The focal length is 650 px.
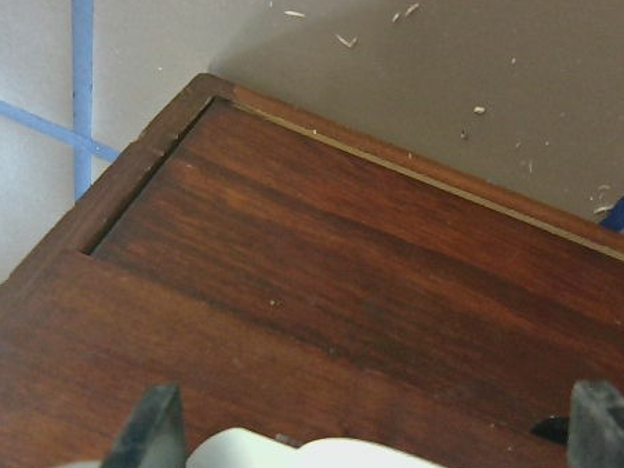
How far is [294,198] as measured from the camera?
0.233 meters

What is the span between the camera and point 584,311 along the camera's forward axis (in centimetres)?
22.9

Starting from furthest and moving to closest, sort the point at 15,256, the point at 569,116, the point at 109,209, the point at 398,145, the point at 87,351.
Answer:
the point at 15,256, the point at 398,145, the point at 569,116, the point at 109,209, the point at 87,351

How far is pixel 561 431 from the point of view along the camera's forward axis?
0.628 feet

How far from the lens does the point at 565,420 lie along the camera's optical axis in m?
0.194

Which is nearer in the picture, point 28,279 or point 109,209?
point 28,279

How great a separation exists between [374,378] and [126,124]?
193 mm

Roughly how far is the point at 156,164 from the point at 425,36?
0.352 ft

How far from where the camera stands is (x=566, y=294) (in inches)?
9.16

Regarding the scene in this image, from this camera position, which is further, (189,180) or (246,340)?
(189,180)

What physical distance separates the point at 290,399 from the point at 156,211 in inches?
3.15

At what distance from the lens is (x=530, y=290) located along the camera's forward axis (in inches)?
9.03

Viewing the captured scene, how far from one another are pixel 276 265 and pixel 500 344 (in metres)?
0.077

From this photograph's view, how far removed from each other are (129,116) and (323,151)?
4.23 inches

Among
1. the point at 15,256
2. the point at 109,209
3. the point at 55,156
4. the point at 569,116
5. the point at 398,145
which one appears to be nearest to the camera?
the point at 109,209

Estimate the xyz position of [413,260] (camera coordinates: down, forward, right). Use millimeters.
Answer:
(9, 226, 36)

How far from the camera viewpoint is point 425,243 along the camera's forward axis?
9.19 inches

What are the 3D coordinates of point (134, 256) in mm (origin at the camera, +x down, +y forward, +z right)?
(7, 199, -54)

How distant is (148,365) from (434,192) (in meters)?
0.134

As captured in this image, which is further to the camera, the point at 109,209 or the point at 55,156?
the point at 55,156

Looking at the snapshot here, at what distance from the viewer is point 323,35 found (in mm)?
247

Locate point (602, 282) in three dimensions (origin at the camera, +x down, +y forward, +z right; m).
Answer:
(0.018, 0.241, 0.110)

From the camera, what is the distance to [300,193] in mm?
236
